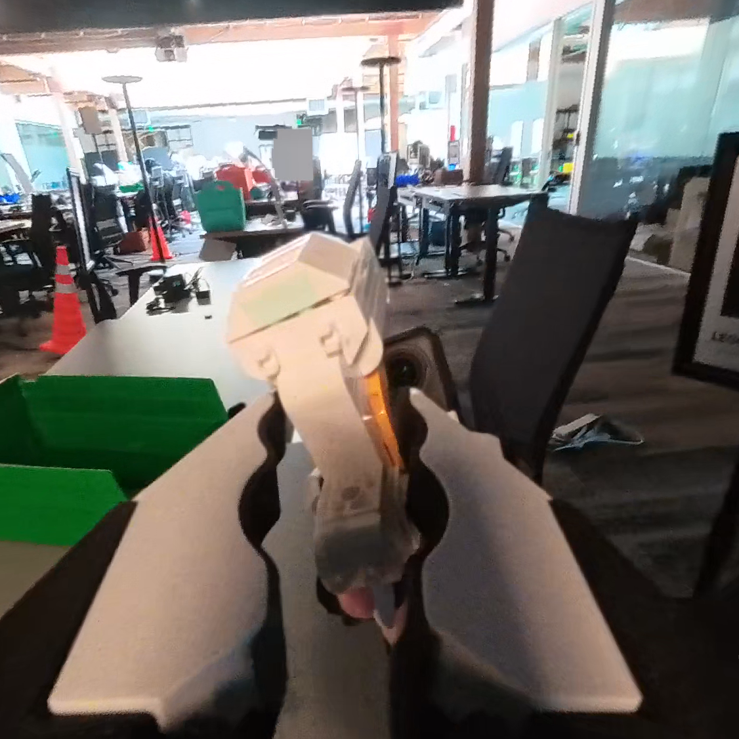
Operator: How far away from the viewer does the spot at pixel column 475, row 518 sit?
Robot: 3.5 in.
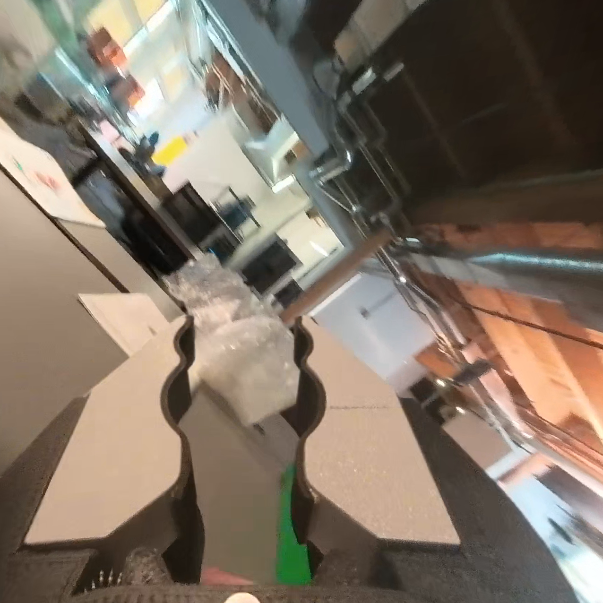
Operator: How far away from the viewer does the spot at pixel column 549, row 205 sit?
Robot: 129.9 in.
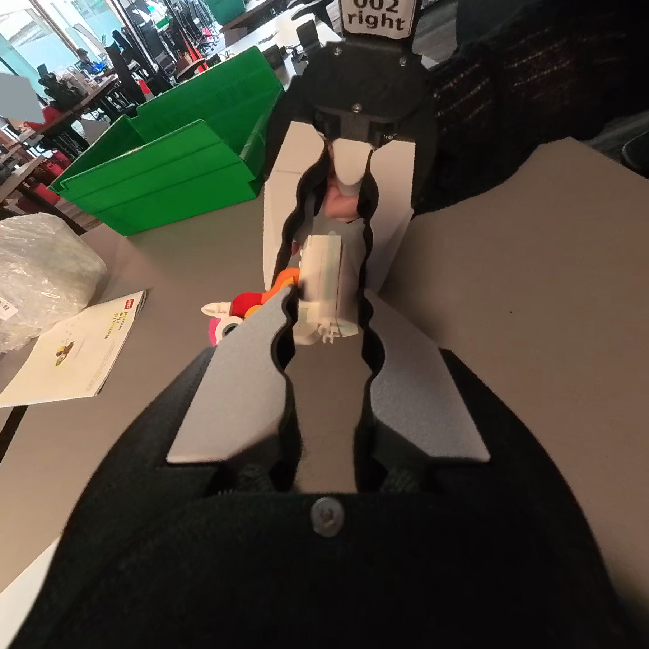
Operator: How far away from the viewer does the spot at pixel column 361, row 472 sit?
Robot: 6.3 in.
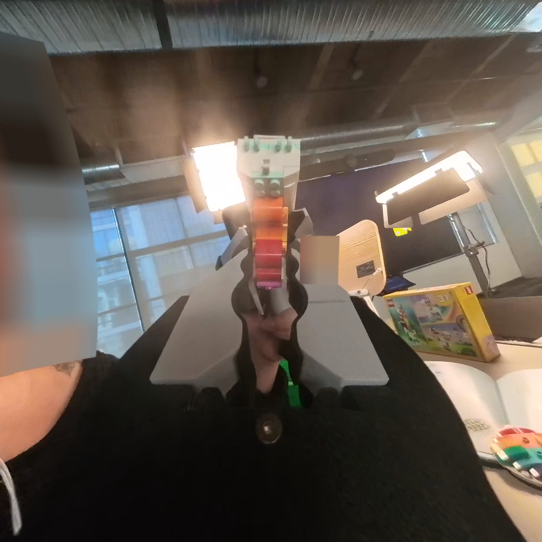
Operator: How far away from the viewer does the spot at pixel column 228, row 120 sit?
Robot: 106.7 in.
